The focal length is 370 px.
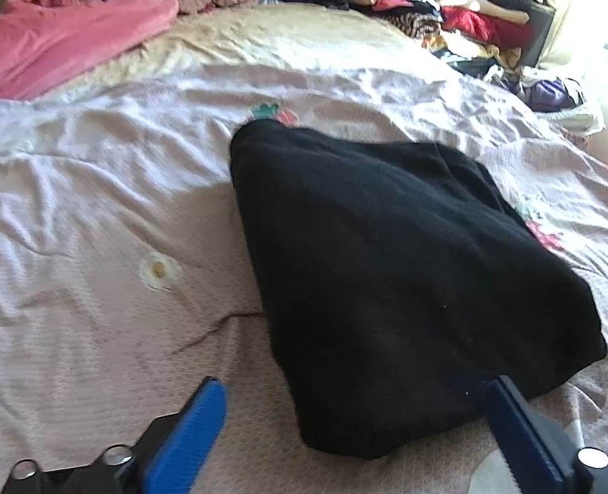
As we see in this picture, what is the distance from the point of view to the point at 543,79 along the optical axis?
119.2cm

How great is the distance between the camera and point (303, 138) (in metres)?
0.26

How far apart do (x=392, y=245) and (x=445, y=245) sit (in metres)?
0.03

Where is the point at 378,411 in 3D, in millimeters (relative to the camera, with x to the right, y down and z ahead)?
(27, 61, 125)

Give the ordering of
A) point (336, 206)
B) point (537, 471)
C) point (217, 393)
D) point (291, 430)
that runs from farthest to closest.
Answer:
point (336, 206) → point (291, 430) → point (217, 393) → point (537, 471)

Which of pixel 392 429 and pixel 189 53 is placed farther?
pixel 189 53

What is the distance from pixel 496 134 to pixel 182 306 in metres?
0.45

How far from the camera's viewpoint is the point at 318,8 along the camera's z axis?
4.320 ft

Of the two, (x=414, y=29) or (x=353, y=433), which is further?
(x=414, y=29)

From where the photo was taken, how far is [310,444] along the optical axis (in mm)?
143

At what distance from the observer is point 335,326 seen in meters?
0.15

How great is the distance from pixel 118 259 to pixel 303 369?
0.550ft

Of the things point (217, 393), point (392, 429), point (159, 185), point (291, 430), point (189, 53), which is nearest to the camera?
point (217, 393)

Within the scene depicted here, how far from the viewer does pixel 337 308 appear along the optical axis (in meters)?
0.15

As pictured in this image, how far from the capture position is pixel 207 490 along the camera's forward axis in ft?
0.43

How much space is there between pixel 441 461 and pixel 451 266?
0.10 meters

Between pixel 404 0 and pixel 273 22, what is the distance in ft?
2.24

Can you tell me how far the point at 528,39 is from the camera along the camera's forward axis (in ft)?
4.41

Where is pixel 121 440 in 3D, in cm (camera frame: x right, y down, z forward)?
(-9.6, 9.3, 14.9)

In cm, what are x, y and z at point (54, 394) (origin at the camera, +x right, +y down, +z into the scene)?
(-14.8, 7.7, 16.2)

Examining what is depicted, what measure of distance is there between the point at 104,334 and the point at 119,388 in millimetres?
40

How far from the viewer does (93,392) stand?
167 millimetres

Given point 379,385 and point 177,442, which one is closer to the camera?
point 177,442
